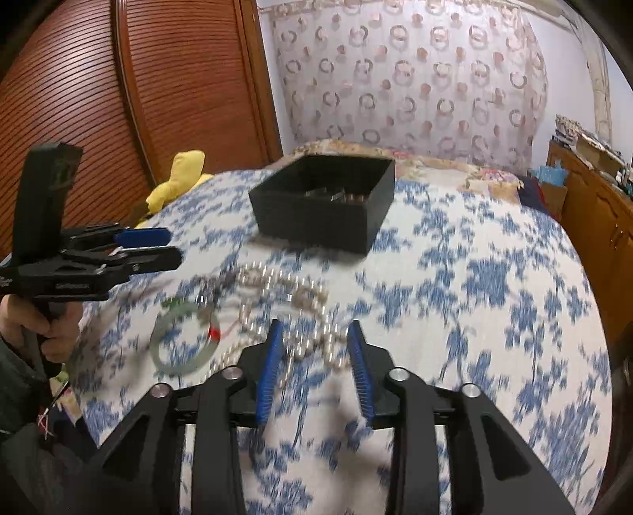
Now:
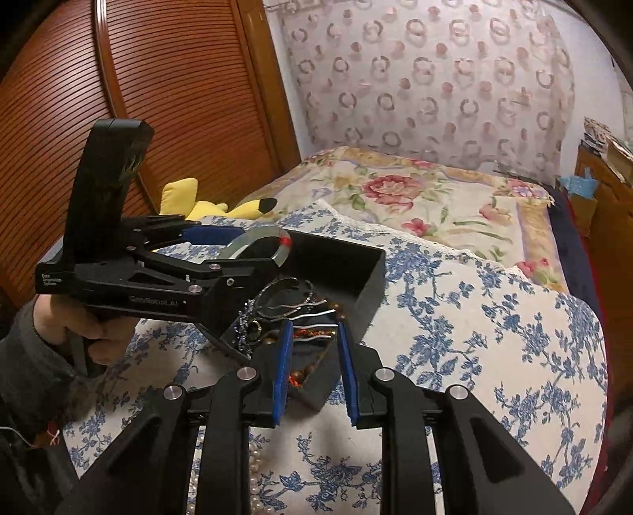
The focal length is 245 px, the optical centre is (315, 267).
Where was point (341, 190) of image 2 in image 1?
hidden
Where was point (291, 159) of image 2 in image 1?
[276, 153]
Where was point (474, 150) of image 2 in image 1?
[449, 146]
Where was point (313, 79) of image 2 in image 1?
[299, 79]
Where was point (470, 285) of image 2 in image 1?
[452, 196]
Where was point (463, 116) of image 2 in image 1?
[440, 115]
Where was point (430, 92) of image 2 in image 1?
[409, 92]
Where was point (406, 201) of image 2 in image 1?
hidden
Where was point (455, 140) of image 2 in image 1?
[431, 137]
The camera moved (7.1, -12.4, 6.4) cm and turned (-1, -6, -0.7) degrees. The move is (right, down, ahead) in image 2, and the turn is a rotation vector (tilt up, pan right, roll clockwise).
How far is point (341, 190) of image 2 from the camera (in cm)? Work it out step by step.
In image 1: hidden, so can't triangulate
Estimated depth ≈ 100.9 cm
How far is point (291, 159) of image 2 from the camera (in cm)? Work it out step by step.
In image 1: (276, 153)
Lens distortion: too large to triangulate
Estimated depth ≈ 144.7 cm
